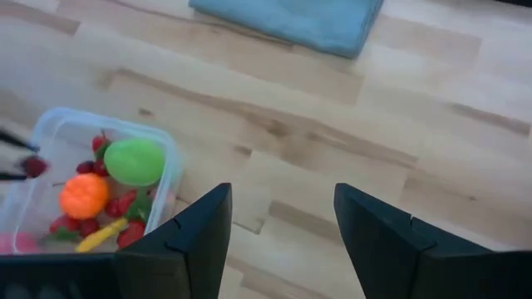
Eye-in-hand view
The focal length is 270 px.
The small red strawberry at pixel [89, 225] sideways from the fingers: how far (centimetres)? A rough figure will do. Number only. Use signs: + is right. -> -21
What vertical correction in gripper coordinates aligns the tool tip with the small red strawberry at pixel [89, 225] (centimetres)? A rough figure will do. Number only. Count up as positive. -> -14
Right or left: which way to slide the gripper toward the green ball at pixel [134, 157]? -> left
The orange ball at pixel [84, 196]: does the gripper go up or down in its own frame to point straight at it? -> down
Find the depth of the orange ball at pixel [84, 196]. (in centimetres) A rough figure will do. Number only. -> 30
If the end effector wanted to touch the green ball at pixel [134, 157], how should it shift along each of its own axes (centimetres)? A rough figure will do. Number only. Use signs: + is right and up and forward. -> -15, -6, 17
